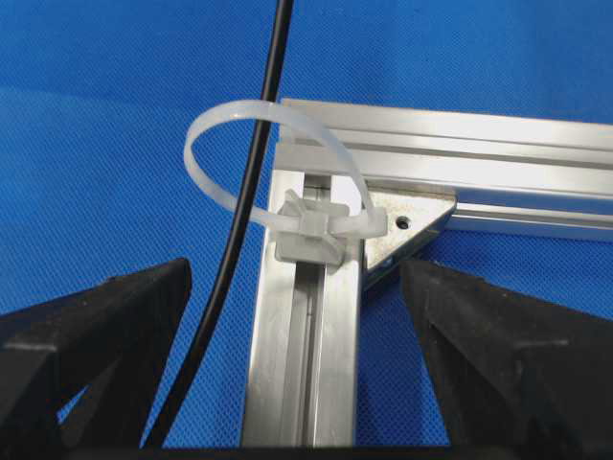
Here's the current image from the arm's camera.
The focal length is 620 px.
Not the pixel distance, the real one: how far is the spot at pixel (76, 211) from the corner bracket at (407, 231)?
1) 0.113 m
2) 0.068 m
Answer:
1)
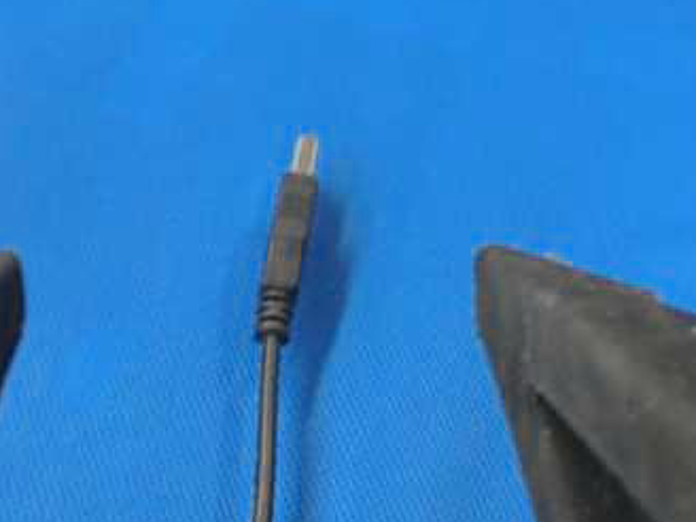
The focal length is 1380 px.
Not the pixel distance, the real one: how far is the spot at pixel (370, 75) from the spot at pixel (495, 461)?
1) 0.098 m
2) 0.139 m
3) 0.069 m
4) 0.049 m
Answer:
1)
